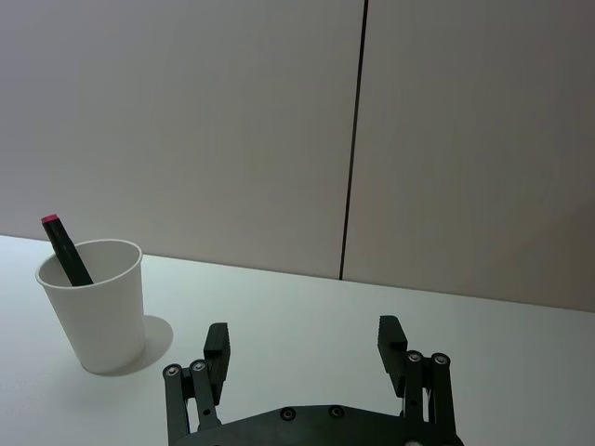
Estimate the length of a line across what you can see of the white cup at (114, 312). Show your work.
True span ≈ 12.9 cm
Edges: (78, 244), (137, 356)
Span in the image = √((137 − 78)² + (356 − 244)²) = 127 px
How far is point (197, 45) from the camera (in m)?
0.43
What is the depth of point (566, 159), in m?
0.40
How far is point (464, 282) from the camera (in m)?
0.49
